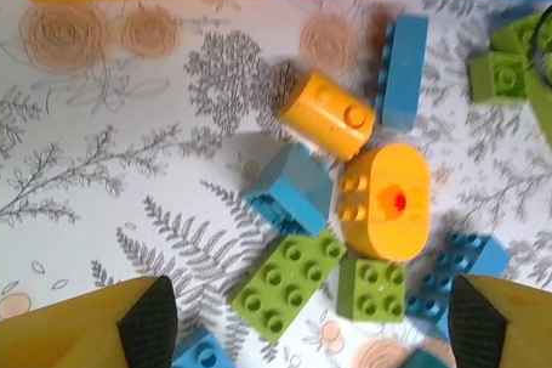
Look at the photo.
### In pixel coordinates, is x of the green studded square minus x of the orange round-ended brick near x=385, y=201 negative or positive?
negative

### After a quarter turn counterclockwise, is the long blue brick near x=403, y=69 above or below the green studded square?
above

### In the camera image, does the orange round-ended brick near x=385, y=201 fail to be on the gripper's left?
yes

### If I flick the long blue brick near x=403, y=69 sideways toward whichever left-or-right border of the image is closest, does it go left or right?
right

